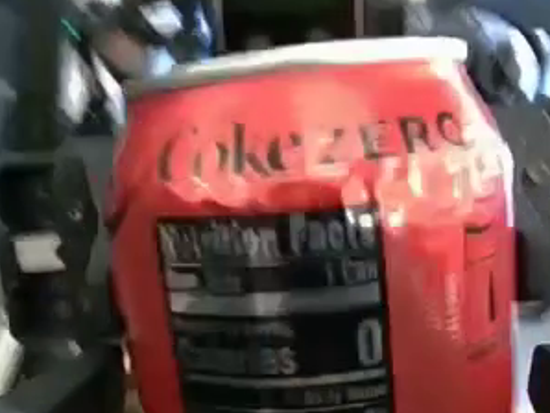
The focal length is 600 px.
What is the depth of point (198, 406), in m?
0.089
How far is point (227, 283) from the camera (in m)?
0.082
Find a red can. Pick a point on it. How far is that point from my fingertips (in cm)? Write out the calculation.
Where the fingertips would meet: pixel (345, 375), depth: about 10.9 cm
Red can: pixel (312, 214), depth: about 7.8 cm
Ahead = object depth - fingertip depth = 7.8 - 10.9 = -3.1 cm
Right of the fingertips: about -0.7 cm
Down from the fingertips: about -2.6 cm
Total distance = sqrt(ahead^2 + right^2 + down^2) = sqrt((-3.1)^2 + (-0.7)^2 + (-2.6)^2) = 4.1 cm
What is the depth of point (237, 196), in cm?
8.0
